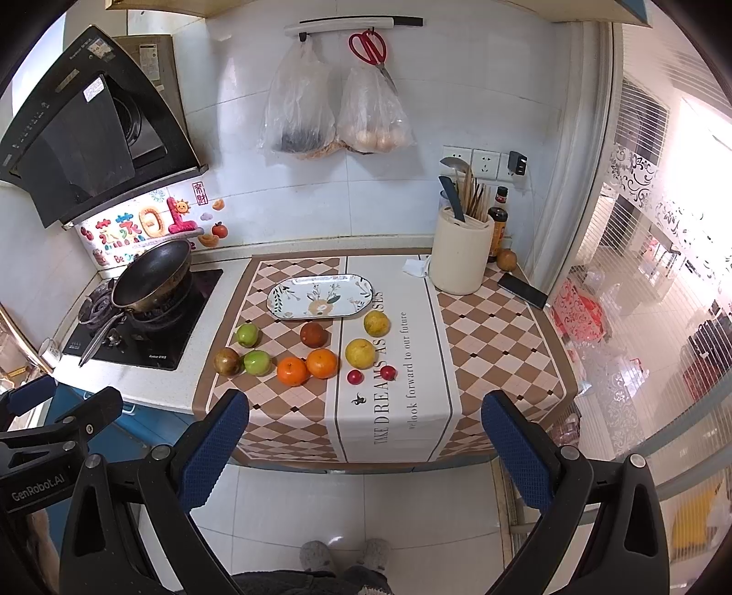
The phone near x=523, y=283 lies at roughly 30in from the camera.
Of the spot at x=485, y=473 and the spot at x=203, y=436, the more remote from the camera is the spot at x=485, y=473.
The distance from the camera to the spot at x=331, y=305 is 28in.
The camera's distance to the spot at x=363, y=116 comes out to 21in.
The straight-line distance between the phone near x=523, y=283 and the spot at x=290, y=535 is 52in.
